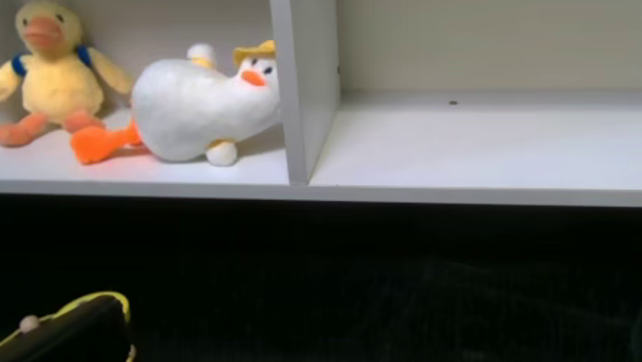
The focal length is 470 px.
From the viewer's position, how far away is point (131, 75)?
0.484 m

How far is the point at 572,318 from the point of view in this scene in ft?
1.035

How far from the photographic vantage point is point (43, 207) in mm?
502

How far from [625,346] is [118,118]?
1.482ft

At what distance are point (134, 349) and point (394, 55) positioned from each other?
342 millimetres

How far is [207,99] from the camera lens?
13.21 inches

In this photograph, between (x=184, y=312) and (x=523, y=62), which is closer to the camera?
(x=184, y=312)

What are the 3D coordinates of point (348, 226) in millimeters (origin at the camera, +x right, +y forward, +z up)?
(25, 429, -41)

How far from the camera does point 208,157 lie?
1.166 ft

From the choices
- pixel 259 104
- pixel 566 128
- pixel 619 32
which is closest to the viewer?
pixel 259 104

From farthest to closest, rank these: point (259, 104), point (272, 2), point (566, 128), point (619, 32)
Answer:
point (619, 32) > point (566, 128) > point (259, 104) > point (272, 2)

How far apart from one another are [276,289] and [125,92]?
0.258 m

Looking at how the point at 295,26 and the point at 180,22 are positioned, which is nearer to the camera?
the point at 295,26

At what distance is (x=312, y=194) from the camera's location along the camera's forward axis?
32.6cm

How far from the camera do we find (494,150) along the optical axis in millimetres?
353

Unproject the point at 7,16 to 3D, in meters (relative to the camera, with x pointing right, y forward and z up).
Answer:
(-0.299, 0.462, 0.158)

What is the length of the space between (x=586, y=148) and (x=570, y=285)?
0.104 metres

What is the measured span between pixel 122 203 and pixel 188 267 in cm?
14.7

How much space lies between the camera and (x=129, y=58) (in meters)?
0.480

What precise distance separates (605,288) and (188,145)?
1.065 feet

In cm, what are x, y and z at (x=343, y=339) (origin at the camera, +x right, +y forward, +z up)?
(1.6, 31.9, -10.6)

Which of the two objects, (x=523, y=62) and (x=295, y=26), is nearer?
(x=295, y=26)

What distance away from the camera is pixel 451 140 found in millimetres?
374
